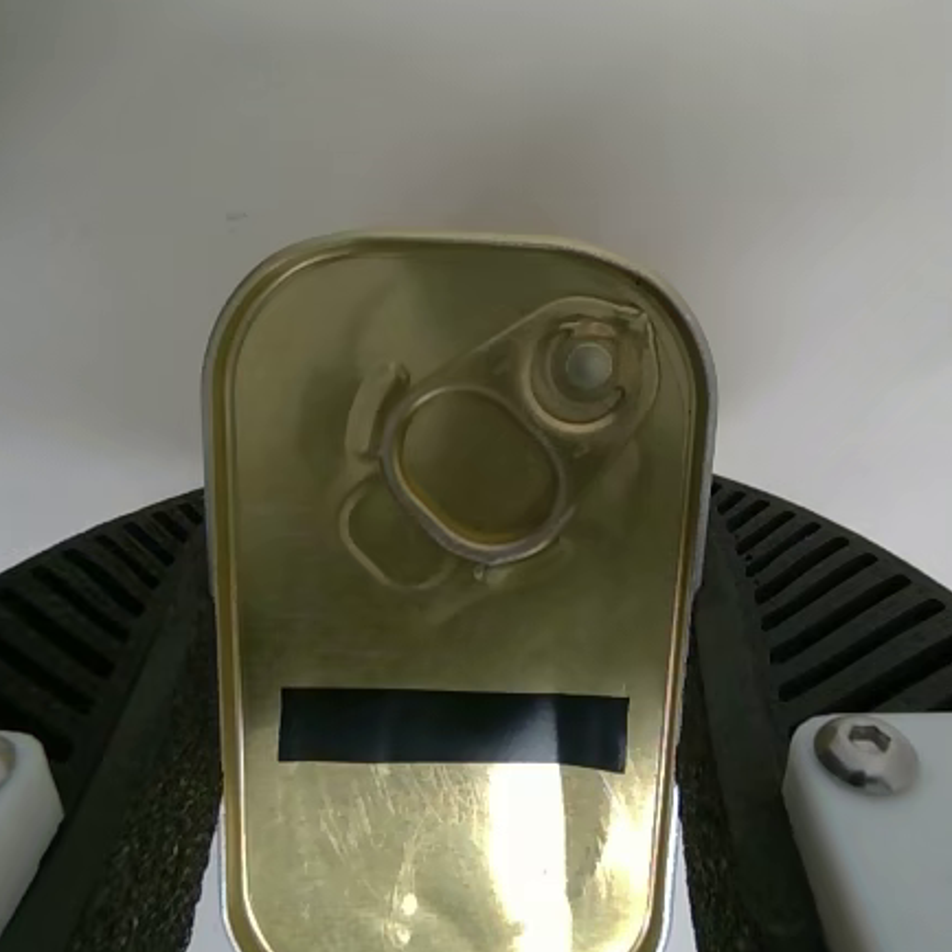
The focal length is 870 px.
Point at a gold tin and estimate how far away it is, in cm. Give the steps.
Pixel: (463, 424)
Edges: (218, 603), (689, 603)
Size in pixels = 689 - 218 = 471 px
Physical size ≈ 5.0 cm
Distance = focal length · physical size / size in pixels = 870 · 5.0 / 471 = 9.2 cm
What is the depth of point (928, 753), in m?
0.062
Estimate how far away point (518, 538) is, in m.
0.091
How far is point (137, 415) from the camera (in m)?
0.151
